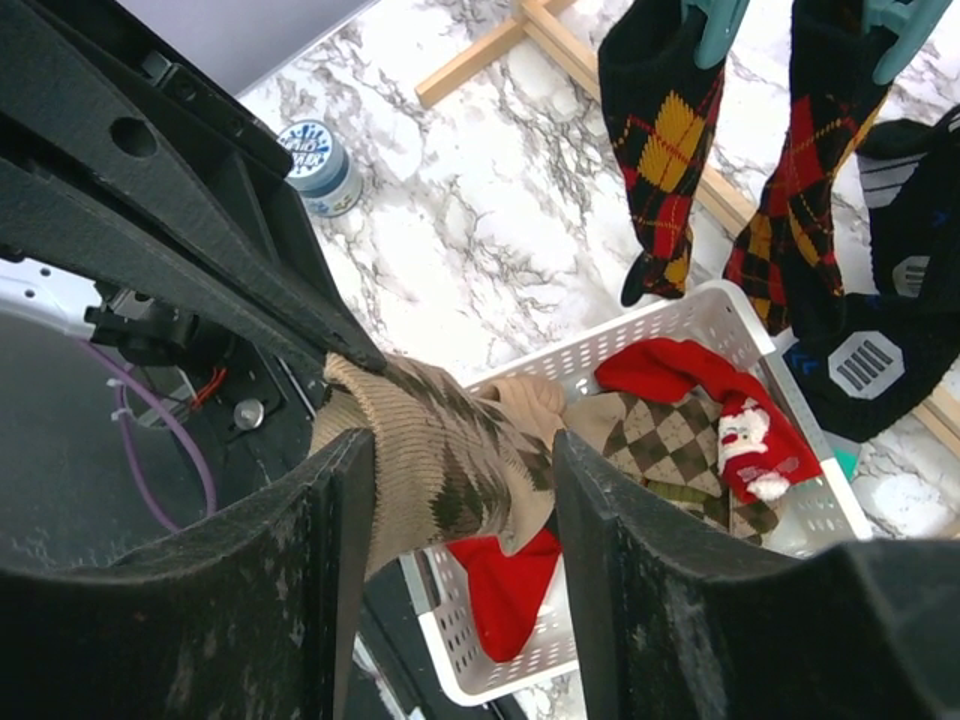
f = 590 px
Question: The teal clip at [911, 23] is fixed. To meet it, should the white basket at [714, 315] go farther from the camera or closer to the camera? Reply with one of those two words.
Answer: Closer.

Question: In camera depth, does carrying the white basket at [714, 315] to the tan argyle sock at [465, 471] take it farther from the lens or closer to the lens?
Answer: Closer.

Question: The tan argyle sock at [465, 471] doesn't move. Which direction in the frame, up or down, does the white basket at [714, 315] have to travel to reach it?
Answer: Down.

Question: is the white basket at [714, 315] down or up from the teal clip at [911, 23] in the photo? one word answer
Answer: Down.

